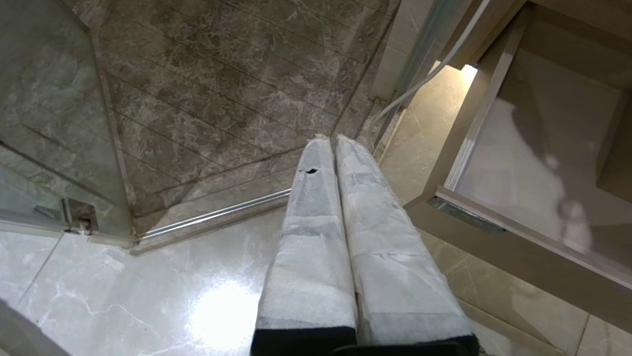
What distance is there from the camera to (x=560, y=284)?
0.65m

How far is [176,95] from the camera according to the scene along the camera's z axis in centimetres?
99.7

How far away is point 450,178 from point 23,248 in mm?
928

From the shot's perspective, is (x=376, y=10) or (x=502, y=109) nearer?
(x=502, y=109)

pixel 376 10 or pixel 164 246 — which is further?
pixel 376 10

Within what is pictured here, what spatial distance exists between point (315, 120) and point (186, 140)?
0.31 m

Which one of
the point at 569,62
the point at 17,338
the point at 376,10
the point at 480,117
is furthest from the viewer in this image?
the point at 376,10

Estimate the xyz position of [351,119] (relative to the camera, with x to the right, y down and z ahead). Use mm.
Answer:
(82, -143, 1017)

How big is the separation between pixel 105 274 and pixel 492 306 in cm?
87.2

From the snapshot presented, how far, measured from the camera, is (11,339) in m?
0.87

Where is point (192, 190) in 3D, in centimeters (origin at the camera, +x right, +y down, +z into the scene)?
(-29.1, 3.0, 94.7)

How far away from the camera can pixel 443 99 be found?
105.7cm

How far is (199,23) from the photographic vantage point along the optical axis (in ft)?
3.45

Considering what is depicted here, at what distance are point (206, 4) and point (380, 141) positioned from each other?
0.58m

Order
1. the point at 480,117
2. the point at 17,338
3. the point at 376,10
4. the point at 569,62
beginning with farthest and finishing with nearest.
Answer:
the point at 376,10 → the point at 17,338 → the point at 569,62 → the point at 480,117

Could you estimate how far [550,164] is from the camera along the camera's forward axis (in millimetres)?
763

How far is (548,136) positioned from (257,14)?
0.74 m

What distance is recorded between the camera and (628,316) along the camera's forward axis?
0.64 m

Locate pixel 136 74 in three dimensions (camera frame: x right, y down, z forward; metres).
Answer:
(-0.452, -0.257, 1.005)

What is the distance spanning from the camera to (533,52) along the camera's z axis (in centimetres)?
79.8

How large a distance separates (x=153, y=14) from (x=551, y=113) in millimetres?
951

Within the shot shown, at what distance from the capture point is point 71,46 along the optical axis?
2.967 ft
